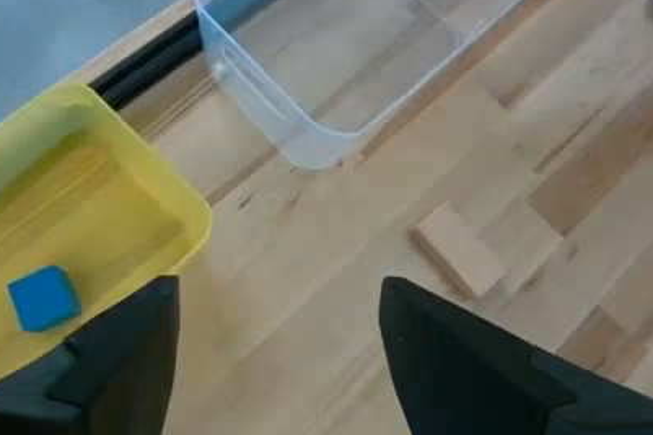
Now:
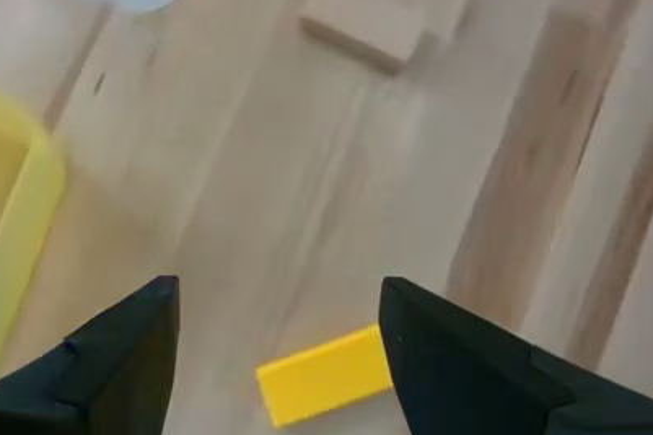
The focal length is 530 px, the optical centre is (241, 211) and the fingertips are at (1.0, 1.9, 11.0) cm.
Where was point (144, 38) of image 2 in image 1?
[293, 185]
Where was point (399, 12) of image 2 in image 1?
[487, 257]
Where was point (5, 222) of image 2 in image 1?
[139, 273]
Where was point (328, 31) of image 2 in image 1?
[429, 247]
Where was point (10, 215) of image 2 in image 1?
[145, 270]
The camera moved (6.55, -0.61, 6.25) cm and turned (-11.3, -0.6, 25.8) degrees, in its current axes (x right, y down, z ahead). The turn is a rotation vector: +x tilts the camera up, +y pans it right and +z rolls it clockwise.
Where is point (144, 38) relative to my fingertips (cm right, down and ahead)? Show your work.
In image 1: (293, 185)
Lens distortion: small
Corrected for the turn = (293, 185) rotated by (11.3, 0.6, -25.8) degrees = (259, 59)
Disparity in x = 259 - 144 = 115 px
Pixels from centre = 259 - 241 = 18 px
Depth = (focal length * move right - pixels from centre * move ahead) / disparity = (530 * 6.55 - 18 * 6.25) / 115 = (3471.5 - 112.5) / 115 = 3359 / 115 = 29.2 cm
Right of the camera = (x - centre x) * depth / focal length = (144 - 241) * 29.2 / 530 = -5.3 cm
Down from the camera = (y - centre y) * depth / focal length = (38 - 211) * 29.2 / 530 = -9.5 cm
Offset = (right, down, depth) - fingertips = (-5.3, -9.5, 29.2) - (1.0, 1.9, 11.0) = (-6.3, -11.4, 18.2) cm
Between the fingers? no
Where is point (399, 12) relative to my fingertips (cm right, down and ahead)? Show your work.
In image 1: (487, 257)
Lens distortion: small
Corrected for the turn = (487, 257) rotated by (11.3, 0.6, -25.8) degrees = (471, 39)
Disparity in x = 471 - 399 = 72 px
Pixels from centre = 471 - 241 = 230 px
Depth = (focal length * move right - pixels from centre * move ahead) / disparity = (530 * 6.55 - 230 * 6.25) / 72 = (3471.5 - 1437.5) / 72 = 2034 / 72 = 28.2 cm
Right of the camera = (x - centre x) * depth / focal length = (399 - 241) * 28.2 / 530 = 8.4 cm
Down from the camera = (y - centre y) * depth / focal length = (12 - 211) * 28.2 / 530 = -10.6 cm
Offset = (right, down, depth) - fingertips = (8.4, -10.6, 28.2) - (1.0, 1.9, 11.0) = (7.4, -12.5, 17.2) cm
Between the fingers? no
